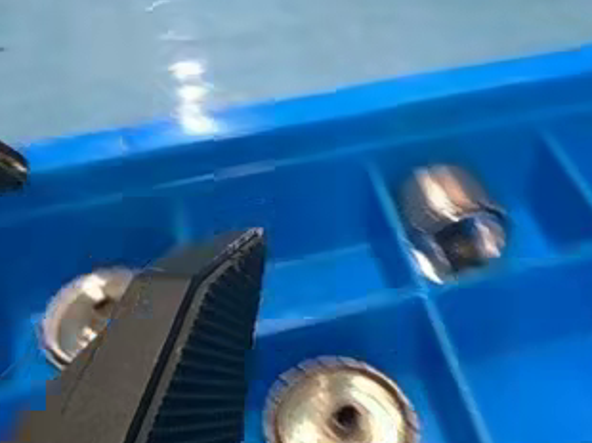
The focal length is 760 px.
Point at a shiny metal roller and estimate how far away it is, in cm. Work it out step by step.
Location: (455, 222)
Endpoints: (409, 234), (491, 199)
Size in pixels = sqrt((491 - 409)**2 + (234 - 199)**2) = 89 px
Actual size ~ 2.6 cm
Distance = focal length * actual size / size in pixels = 760 * 2.6 / 89 = 22.2 cm
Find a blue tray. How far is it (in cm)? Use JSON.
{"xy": [552, 371], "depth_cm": 21.0}
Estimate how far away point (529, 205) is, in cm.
24.7
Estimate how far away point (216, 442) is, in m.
0.081
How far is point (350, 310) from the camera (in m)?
0.186
